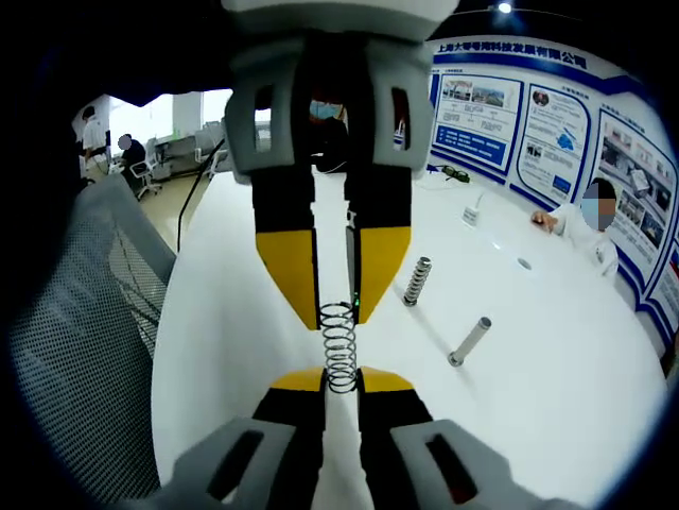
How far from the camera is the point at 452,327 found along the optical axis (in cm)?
21.4

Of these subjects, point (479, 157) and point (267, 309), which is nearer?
point (267, 309)

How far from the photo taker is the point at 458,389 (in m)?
0.155

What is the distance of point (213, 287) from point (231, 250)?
0.077m

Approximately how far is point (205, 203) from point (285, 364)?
41.3 cm

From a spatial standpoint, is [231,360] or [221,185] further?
[221,185]

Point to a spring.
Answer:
(340, 344)

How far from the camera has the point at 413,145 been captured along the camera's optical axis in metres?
0.073

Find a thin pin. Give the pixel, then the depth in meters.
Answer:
(471, 341), 0.157 meters

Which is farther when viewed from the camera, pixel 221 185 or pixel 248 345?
pixel 221 185

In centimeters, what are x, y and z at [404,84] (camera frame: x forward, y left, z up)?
(6.5, -2.4, 7.0)

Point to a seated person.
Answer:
(594,227)

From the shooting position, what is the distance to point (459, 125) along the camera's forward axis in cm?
195.5

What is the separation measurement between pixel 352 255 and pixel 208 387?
0.156 m

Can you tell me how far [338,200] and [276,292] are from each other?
0.974 feet

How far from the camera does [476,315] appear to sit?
231mm

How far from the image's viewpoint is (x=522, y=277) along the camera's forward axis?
0.310m

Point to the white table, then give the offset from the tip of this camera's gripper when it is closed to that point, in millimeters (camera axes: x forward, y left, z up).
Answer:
(234,352), offset (40, 98, -15)

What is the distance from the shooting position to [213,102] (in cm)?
265.3

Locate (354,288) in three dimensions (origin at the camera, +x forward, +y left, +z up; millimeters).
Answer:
(91, -4, -11)

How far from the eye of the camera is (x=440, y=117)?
2153mm
